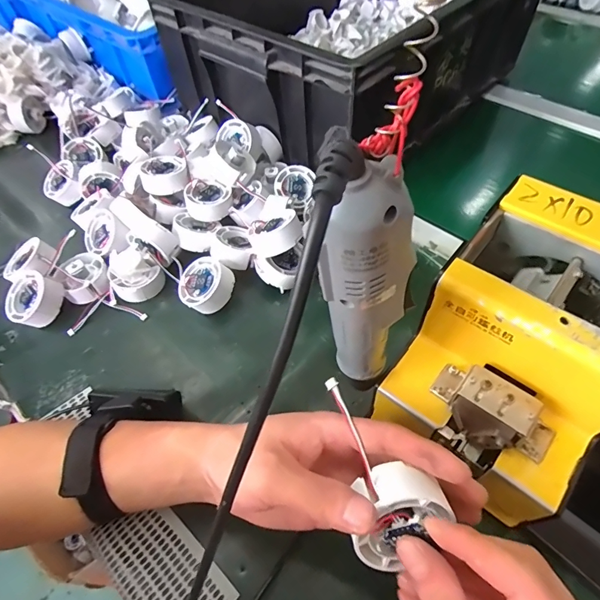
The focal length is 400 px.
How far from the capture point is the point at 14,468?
26.9cm

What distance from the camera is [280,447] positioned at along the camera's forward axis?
222 mm

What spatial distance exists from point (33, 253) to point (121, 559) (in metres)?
0.32

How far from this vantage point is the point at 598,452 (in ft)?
1.34

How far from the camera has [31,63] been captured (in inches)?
24.62

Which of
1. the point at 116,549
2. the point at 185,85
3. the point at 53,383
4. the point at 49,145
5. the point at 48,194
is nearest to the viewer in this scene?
the point at 116,549

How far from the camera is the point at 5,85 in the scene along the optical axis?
0.62 metres

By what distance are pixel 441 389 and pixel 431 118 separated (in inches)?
16.96

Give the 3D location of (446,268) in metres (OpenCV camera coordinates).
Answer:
(0.092, -0.020, 0.250)

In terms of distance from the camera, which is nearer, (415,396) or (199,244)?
(415,396)

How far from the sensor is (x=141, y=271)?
42.0 cm

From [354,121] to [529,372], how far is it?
0.29m

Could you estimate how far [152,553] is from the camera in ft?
0.98

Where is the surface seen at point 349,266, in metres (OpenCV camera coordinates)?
(0.020, -0.014, 0.160)

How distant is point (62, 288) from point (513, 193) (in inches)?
16.80

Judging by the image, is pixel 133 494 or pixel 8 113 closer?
pixel 133 494

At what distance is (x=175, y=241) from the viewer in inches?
17.38

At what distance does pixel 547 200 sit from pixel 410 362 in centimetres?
14.6

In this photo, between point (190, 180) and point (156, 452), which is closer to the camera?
point (156, 452)

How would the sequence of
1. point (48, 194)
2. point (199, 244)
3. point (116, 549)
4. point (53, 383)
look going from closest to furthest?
point (116, 549) < point (53, 383) < point (199, 244) < point (48, 194)

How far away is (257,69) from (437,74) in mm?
234

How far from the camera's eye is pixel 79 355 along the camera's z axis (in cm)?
39.9

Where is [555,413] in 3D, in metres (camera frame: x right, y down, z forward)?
(0.161, 0.071, 0.252)
